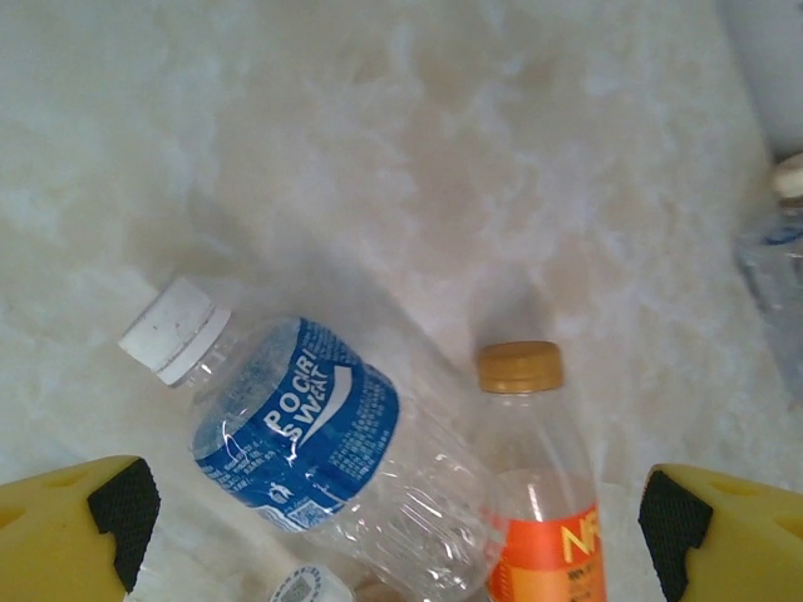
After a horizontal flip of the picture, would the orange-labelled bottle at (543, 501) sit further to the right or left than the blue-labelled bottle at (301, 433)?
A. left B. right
A.

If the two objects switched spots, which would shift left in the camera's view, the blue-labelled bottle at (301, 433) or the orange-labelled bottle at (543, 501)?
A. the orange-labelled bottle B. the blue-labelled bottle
A.

